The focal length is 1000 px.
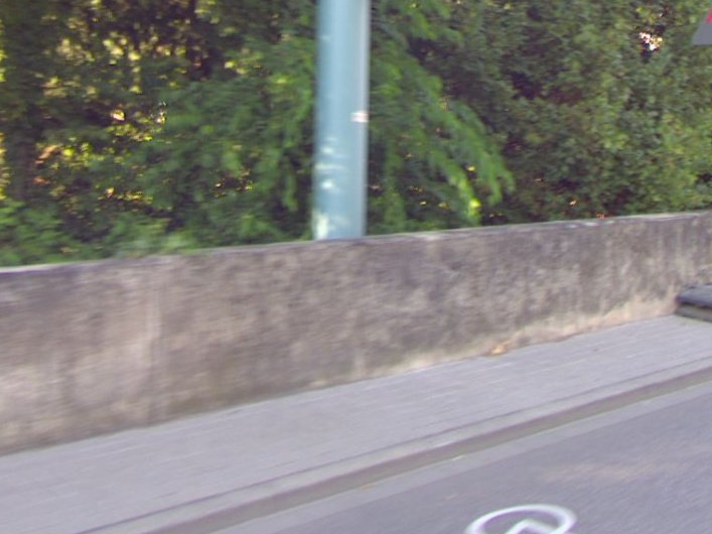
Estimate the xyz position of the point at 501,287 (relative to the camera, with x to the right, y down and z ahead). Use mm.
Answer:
(944, 119, 6856)

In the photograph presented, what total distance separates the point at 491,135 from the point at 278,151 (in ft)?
6.99

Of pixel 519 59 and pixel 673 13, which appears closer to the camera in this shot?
pixel 519 59

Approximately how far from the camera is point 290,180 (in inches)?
320

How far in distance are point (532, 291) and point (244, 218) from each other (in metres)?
2.10

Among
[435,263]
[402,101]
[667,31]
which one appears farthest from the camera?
[667,31]

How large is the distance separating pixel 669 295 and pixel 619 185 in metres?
1.60

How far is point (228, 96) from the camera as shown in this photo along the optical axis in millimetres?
7988

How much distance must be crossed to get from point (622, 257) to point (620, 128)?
206 cm

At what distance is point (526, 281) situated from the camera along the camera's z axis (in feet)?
23.2

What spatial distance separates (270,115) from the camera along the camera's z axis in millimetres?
7497

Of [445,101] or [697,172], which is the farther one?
[697,172]

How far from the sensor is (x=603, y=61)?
31.3ft

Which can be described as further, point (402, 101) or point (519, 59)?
point (519, 59)

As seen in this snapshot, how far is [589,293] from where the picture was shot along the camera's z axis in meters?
7.68

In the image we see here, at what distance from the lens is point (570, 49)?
9.74 m

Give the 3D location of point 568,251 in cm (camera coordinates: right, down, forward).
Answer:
(150, -13, 742)

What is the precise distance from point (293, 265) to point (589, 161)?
16.0ft

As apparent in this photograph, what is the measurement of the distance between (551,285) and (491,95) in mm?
2797

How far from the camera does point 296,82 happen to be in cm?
731

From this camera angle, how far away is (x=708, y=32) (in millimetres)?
8678

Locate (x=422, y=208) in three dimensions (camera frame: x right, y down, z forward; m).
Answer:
(0.60, -0.52, 9.26)

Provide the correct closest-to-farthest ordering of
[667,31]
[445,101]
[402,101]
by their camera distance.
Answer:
[402,101]
[445,101]
[667,31]
